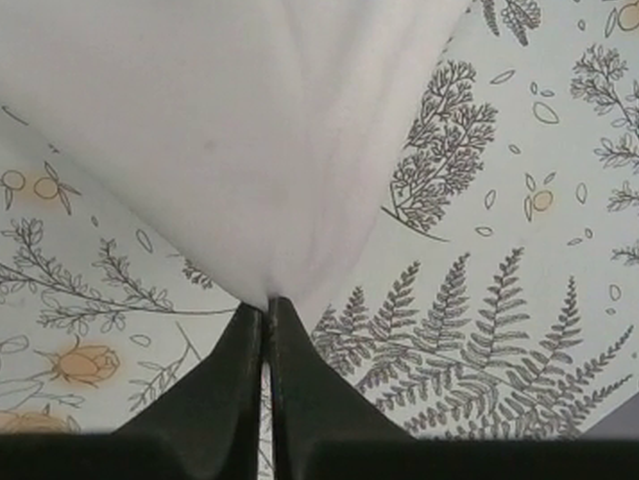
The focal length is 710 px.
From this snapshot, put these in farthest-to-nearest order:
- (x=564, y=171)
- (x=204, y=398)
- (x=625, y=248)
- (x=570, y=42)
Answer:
(x=625, y=248) > (x=564, y=171) > (x=570, y=42) > (x=204, y=398)

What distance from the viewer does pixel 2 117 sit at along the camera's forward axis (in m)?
0.180

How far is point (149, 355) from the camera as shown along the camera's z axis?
235 millimetres

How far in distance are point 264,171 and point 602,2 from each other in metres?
0.108

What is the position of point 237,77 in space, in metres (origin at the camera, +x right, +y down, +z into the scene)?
(-0.022, -0.044, 0.188)

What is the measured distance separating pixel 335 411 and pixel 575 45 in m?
0.163

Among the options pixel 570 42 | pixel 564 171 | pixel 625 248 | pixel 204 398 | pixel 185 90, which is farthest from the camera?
pixel 625 248

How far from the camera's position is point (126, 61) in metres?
0.179

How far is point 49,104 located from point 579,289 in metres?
0.195

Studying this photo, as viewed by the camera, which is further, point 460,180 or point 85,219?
point 460,180

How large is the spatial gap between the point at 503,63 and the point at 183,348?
136 millimetres

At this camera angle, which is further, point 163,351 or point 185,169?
point 163,351

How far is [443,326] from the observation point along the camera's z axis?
10.25 inches

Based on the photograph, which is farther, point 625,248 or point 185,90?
point 625,248

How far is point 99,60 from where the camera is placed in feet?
0.582

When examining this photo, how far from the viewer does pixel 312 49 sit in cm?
18.8

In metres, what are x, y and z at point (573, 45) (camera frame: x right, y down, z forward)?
(0.075, -0.057, 0.210)

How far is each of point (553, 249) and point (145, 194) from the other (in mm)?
143

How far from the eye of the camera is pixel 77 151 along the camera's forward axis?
18.9cm

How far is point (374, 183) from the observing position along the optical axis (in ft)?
0.709

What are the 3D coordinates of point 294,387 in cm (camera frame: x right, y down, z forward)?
(-0.3, 2.0, 9.5)

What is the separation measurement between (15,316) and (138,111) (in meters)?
0.079

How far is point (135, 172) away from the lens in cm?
19.6
